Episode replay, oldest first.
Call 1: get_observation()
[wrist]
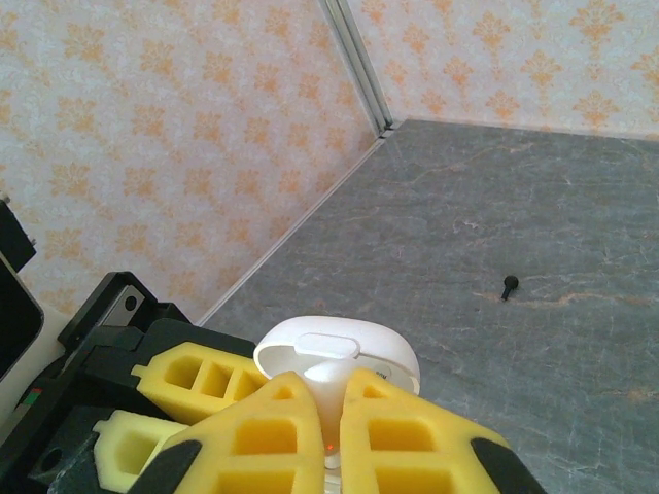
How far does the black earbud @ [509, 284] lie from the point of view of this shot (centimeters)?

The camera is 47.1 centimetres from the black earbud @ [509, 284].

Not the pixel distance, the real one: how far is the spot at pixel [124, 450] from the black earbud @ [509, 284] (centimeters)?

roughly 44.7 centimetres

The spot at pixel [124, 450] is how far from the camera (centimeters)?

About 11.0 centimetres.

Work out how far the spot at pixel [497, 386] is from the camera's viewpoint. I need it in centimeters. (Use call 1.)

The spot at pixel [497, 386] sits about 40.6 centimetres away.

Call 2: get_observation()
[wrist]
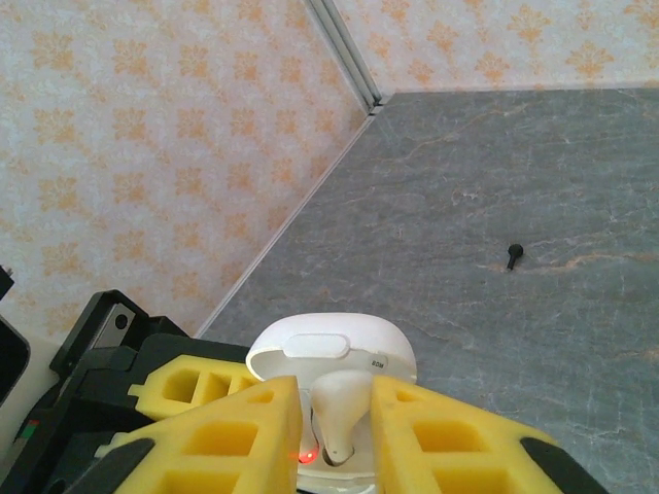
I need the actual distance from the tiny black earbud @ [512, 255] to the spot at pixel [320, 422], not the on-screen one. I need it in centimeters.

Somewhere around 41.4 centimetres.

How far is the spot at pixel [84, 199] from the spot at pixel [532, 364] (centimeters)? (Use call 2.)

The distance is about 62.2 centimetres.

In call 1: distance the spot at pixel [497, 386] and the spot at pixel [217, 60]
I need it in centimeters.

Just about 62.3 centimetres.

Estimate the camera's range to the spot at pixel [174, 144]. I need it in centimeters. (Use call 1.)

65.3 centimetres, roughly.

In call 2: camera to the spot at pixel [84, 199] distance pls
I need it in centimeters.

The spot at pixel [84, 199] sits about 58.8 centimetres away.

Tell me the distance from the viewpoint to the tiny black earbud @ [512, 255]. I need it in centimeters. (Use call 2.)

Maybe 45.7 centimetres.

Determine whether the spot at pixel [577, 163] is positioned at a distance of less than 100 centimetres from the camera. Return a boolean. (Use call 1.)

true

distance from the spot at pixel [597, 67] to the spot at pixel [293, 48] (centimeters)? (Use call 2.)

My estimate is 49.4 centimetres.

